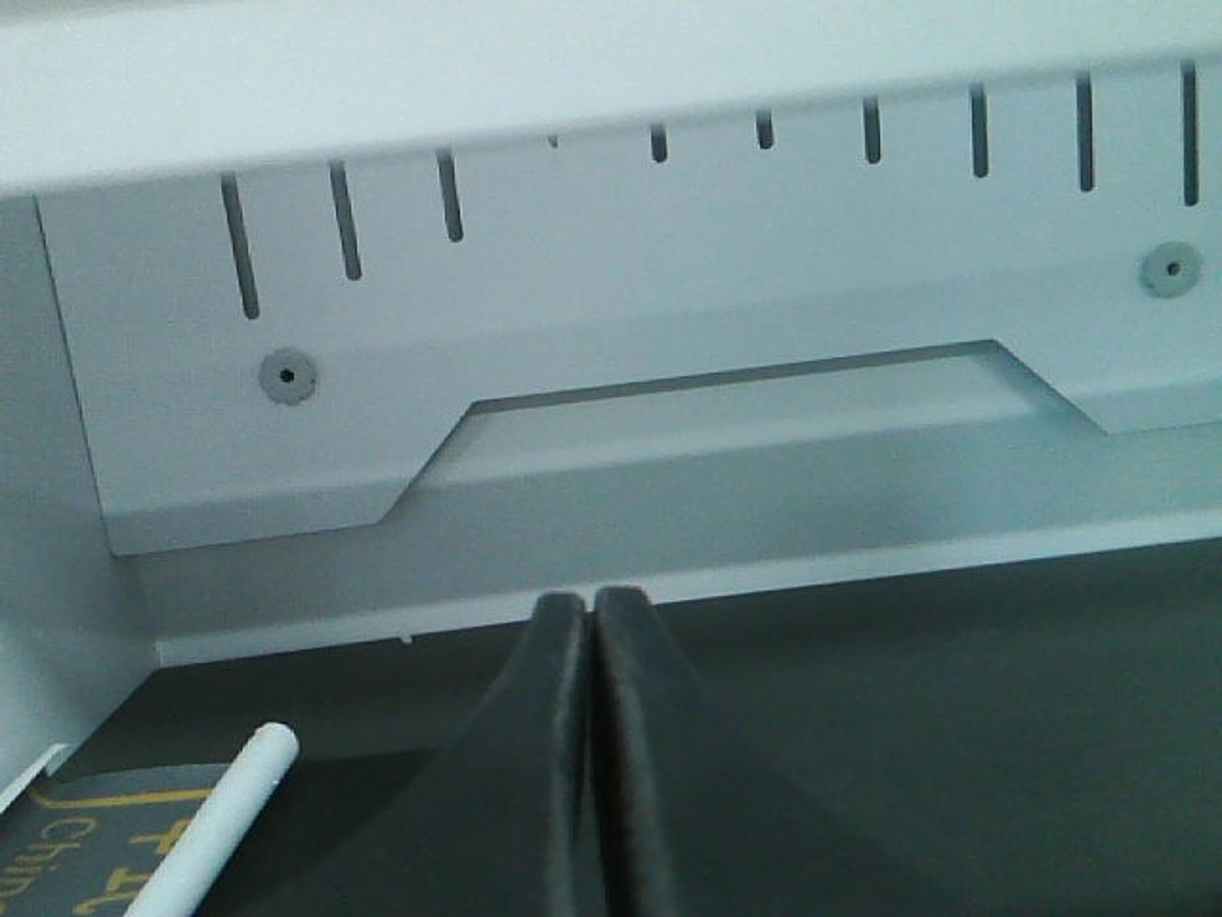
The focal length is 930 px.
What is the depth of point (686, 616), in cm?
93.1
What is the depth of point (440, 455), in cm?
92.4
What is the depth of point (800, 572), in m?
0.964
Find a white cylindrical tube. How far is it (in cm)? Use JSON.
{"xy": [188, 870], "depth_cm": 55.5}
